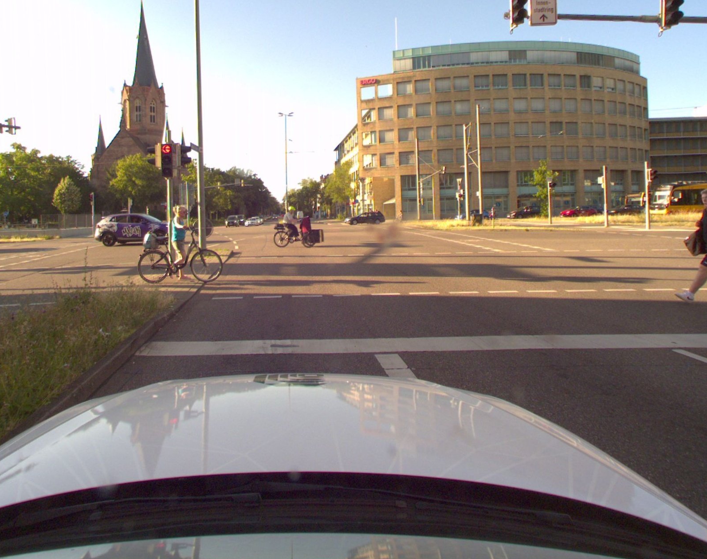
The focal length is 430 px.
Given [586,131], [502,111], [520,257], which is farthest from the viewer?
[586,131]

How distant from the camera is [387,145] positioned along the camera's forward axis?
213 feet

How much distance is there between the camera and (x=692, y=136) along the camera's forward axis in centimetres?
8500

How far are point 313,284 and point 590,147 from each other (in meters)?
72.7

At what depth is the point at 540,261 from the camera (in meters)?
12.5

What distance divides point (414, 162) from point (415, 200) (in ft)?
18.6

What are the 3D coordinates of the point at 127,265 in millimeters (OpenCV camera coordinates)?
(-6851, -349, 12191)

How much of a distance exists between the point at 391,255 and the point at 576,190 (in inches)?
2555

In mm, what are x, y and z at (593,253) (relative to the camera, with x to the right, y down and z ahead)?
(6985, -876, 14235)

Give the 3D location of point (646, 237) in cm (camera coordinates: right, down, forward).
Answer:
(1180, -189, 1993)

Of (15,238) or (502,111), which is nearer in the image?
(15,238)

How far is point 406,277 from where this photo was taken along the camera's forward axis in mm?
9799

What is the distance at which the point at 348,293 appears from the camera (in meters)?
7.91

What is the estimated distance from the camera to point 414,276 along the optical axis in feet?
32.2

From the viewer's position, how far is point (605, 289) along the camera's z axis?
8528 millimetres

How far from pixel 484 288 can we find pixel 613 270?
4.15m

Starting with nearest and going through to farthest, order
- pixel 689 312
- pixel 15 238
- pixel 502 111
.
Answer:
pixel 689 312 < pixel 15 238 < pixel 502 111

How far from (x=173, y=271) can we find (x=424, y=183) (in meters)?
65.6

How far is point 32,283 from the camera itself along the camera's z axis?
9.23m

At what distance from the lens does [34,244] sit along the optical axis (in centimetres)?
2398

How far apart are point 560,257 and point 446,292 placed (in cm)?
669

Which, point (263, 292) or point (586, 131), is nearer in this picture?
point (263, 292)
